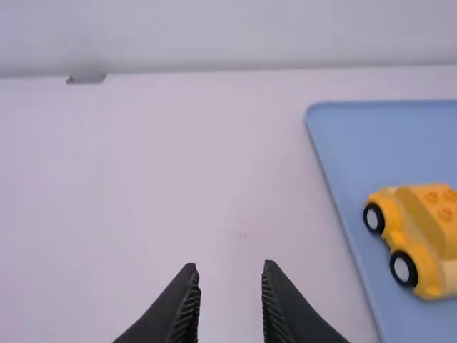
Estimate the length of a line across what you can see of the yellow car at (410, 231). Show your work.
Actual size ≈ 7.7 cm
Opposite edges: (410, 186), (410, 286)
Size in the image = 286 − 186 = 100 px
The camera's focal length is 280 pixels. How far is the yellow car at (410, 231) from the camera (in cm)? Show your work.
Distance from the camera = focal length × actual size ÷ size in the image = 280 × 7.7 ÷ 100 = 21.6 cm
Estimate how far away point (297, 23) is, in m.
0.472
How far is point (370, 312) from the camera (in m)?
0.213
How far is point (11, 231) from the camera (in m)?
0.272
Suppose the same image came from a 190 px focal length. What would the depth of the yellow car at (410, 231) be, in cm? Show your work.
Distance from the camera = focal length × actual size ÷ size in the image = 190 × 7.7 ÷ 100 = 14.6 cm
